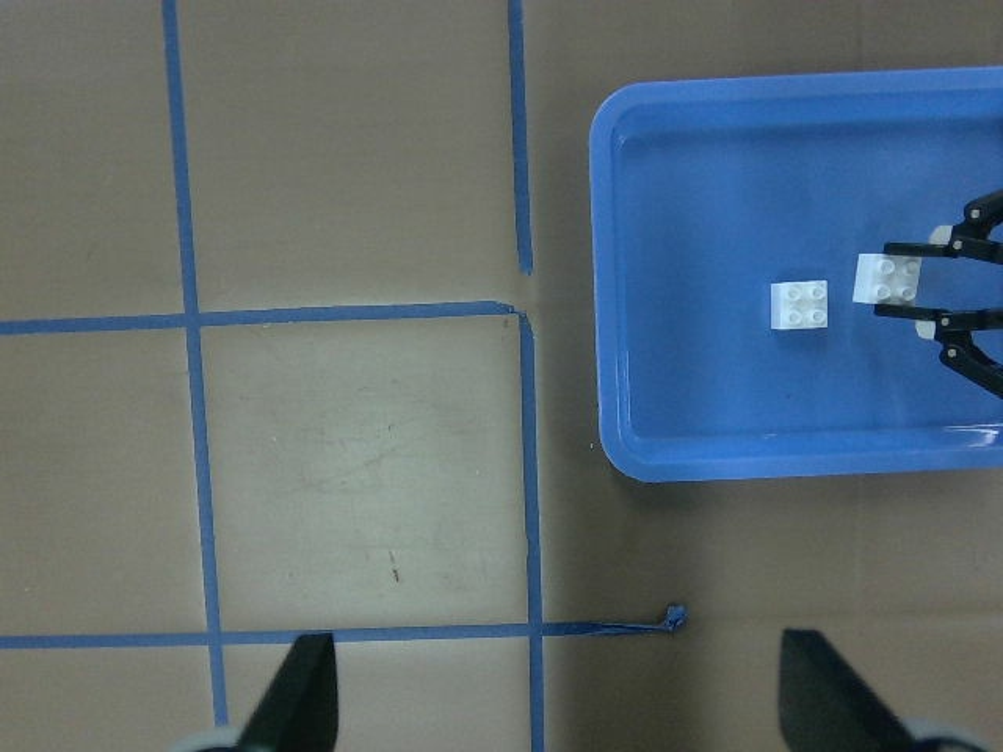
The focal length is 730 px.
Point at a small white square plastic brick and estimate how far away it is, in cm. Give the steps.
Location: (800, 304)
Edges: (771, 305), (826, 305)
Size in pixels = 826 - 771 = 55 px
Actual size ~ 3.6 cm
Distance = focal length * actual size / size in pixels = 730 * 3.6 / 55 = 47.8 cm
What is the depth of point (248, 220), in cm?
51.8
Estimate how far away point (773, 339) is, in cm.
51.8
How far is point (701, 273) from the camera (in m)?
0.515
